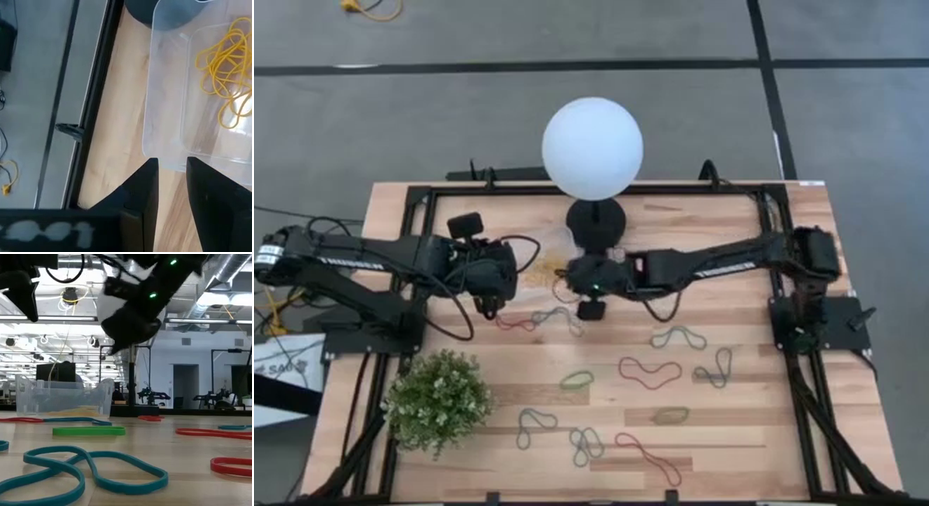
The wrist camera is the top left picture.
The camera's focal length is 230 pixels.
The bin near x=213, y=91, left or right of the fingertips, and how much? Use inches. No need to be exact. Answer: 3 in right
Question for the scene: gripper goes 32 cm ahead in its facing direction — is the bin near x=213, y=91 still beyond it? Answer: no
